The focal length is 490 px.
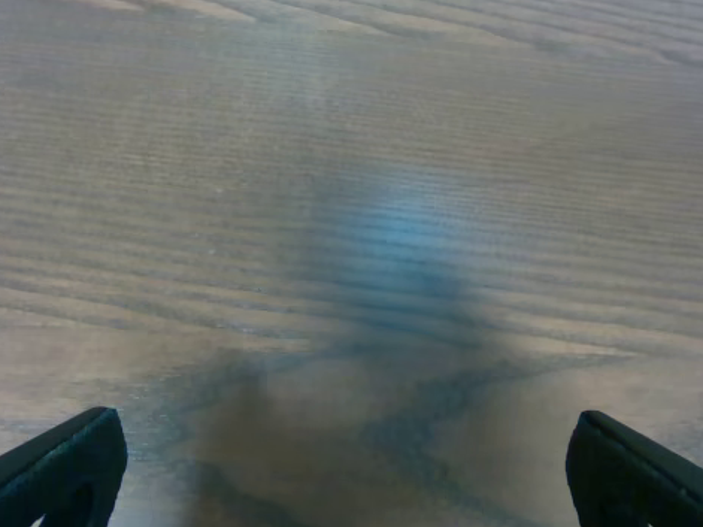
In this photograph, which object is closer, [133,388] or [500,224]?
[133,388]

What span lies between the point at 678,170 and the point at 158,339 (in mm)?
259

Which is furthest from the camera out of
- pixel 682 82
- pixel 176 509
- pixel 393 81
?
pixel 682 82

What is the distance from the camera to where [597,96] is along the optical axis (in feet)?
0.875

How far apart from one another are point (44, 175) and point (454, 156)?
0.184m

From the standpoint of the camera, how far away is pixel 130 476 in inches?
6.14

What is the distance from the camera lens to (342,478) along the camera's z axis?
6.45 inches

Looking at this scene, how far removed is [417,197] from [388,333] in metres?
0.067

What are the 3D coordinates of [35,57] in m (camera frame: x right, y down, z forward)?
(-0.155, -0.101, 0.232)

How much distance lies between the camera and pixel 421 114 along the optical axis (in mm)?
245

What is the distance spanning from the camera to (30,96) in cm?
22.1

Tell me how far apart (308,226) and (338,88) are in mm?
84

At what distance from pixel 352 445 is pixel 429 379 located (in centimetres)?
3.7

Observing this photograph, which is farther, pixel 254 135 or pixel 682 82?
pixel 682 82

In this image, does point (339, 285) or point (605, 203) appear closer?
point (339, 285)

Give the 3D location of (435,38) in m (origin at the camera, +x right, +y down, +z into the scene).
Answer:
(0.047, -0.127, 0.273)

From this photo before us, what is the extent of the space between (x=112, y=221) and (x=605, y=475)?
189 millimetres

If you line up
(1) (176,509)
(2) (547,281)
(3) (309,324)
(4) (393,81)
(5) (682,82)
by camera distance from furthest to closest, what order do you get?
(5) (682,82) > (4) (393,81) > (2) (547,281) > (3) (309,324) > (1) (176,509)

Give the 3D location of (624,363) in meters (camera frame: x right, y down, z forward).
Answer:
(0.110, 0.040, 0.196)

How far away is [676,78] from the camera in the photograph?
282 millimetres

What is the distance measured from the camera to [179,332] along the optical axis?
0.589 feet

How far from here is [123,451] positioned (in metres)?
0.094

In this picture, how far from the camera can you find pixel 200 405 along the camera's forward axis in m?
0.169
